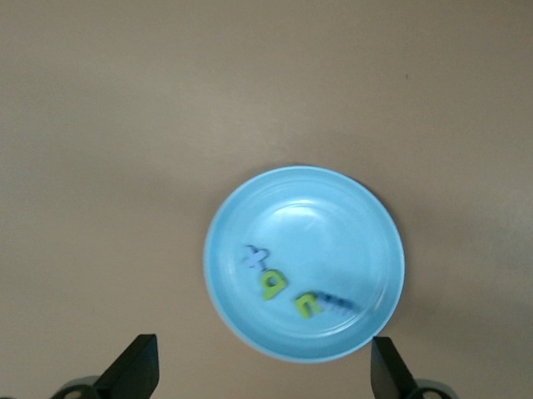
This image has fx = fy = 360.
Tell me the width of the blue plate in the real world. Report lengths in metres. 0.199 m
